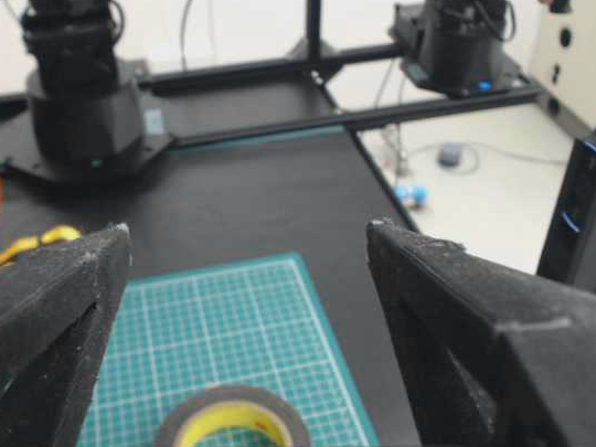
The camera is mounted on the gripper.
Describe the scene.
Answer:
Two dark gripper fingers reach over a black work surface with a green gridded mat on it. A roll of tape lies on the mat near the bottom of the view, and a yellow object is at the left. Black robot-like bases stand at the far side, with a pale floor and some cables beyond.
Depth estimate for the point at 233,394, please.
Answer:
54.4 centimeters.
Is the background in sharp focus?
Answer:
No, it's somewhat blurry.
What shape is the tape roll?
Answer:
A round ring.
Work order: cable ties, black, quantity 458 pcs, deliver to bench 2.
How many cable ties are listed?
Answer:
The work order lists 458 pcs of cable ties.
